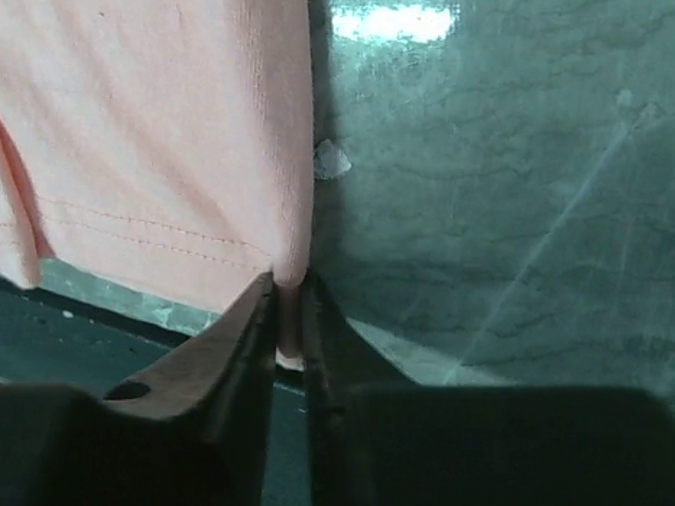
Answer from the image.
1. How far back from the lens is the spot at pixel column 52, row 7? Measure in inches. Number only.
5.0
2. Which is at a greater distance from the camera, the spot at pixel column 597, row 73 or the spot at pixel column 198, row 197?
spot at pixel column 198, row 197
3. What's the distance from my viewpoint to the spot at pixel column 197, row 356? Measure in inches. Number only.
3.6
